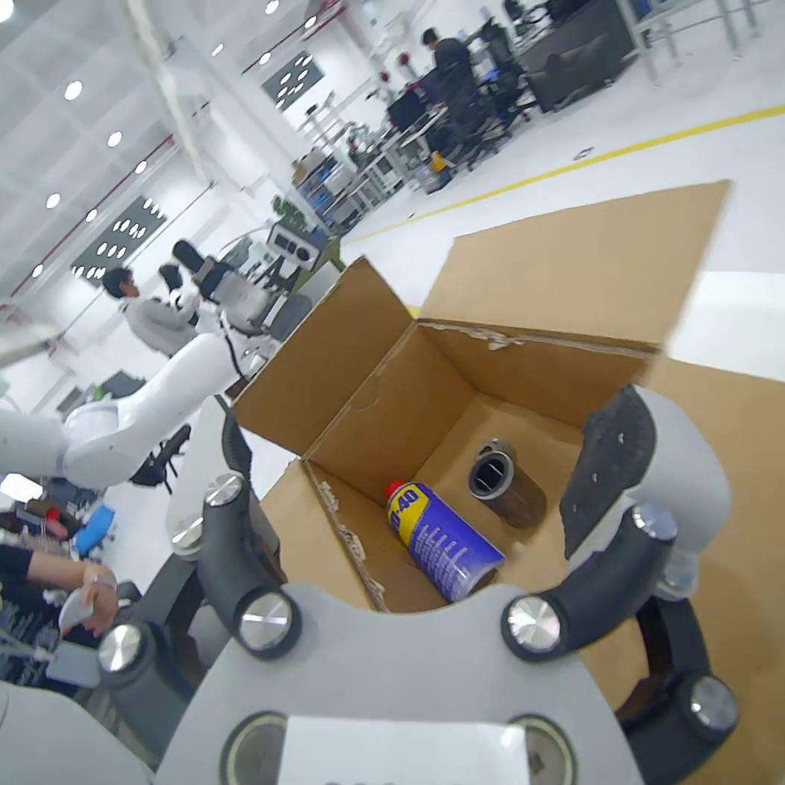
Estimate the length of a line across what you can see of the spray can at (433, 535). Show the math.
True span ~ 5.9 cm
Endpoints: (413, 556), (456, 514)
Apparent span = sqrt((456 - 413)**2 + (556 - 514)**2) = 60 px
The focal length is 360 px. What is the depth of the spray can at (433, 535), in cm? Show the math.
Depth = focal length * true span / apparent span = 360 * 5.9 / 60 = 35.4 cm
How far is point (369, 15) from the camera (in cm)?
488.6
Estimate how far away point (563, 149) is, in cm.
273.6
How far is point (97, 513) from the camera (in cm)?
387.2
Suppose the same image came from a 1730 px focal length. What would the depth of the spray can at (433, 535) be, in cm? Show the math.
Depth = focal length * true span / apparent span = 1730 * 5.9 / 60 = 170.1 cm
